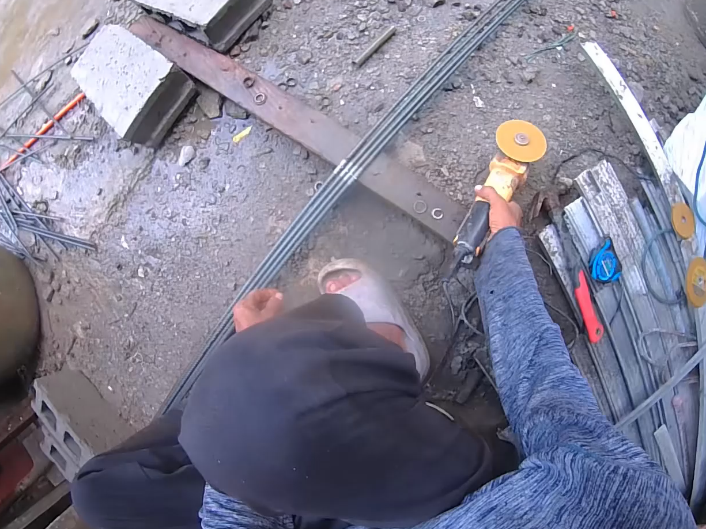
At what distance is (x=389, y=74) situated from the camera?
69.0cm

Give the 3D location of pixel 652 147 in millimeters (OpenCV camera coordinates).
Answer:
(626, -244, 514)

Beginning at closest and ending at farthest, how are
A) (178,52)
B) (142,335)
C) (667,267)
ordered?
(667,267) < (178,52) < (142,335)

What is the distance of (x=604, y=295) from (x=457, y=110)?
1.645 ft

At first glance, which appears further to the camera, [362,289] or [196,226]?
[196,226]

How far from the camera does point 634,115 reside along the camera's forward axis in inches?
20.74

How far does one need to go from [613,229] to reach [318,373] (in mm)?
684

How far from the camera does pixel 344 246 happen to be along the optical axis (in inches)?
27.78

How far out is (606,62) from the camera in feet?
1.780

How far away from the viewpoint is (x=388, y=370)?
22.6 centimetres

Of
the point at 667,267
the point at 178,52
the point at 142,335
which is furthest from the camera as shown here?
the point at 142,335

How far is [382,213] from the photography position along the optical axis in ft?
2.264

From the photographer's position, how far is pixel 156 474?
32.0 cm

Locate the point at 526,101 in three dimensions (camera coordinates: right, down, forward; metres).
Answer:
(0.390, -0.370, 0.671)

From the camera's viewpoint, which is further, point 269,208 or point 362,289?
point 269,208

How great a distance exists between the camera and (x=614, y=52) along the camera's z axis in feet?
1.992

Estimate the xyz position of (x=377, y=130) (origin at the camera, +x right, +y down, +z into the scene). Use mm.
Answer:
(44, -253, 638)

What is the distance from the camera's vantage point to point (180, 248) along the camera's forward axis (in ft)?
2.461

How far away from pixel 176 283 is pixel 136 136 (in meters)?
0.361

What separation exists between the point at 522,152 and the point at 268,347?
57.2cm

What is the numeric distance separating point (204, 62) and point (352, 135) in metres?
0.397

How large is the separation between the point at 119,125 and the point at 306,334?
694mm
